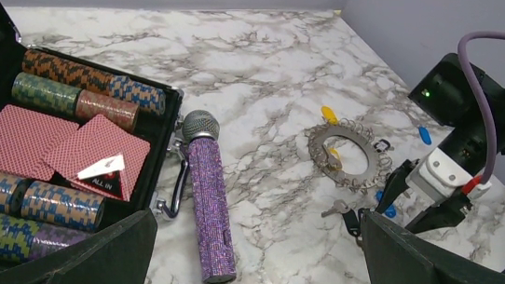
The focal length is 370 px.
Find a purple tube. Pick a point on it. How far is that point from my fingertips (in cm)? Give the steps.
Where the fingertips would meet: pixel (257, 220), depth ≈ 14.9 cm
Purple tube: pixel (217, 258), depth ≈ 38.8 cm
Ahead = object depth − fingertip depth = 38.8 − 14.9 = 23.9 cm
Right of the fingertips ≈ -5.2 cm
Down from the fingertips ≈ 7.0 cm
Distance = √(ahead² + right² + down²) = √(23.9² + (-5.2)² + 7.0²) = 25.4 cm
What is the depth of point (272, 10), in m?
0.844
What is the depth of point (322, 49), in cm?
81.8
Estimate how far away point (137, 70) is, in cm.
56.5
